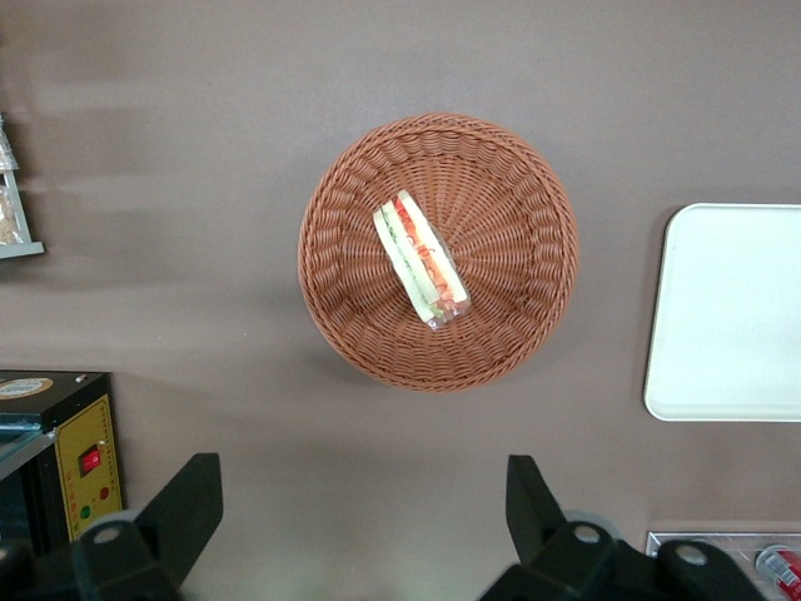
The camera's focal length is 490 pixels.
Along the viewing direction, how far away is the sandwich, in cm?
47.1 centimeters

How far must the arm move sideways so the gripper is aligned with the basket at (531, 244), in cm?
Right 15.7 centimeters

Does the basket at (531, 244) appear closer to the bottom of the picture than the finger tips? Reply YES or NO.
NO

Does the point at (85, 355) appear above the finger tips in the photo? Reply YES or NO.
YES

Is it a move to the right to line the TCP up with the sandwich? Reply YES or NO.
YES

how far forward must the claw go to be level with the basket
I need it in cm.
39.5 centimeters

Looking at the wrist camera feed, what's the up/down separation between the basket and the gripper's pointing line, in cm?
Up 5.8 centimeters

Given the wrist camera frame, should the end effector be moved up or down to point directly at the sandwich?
Up

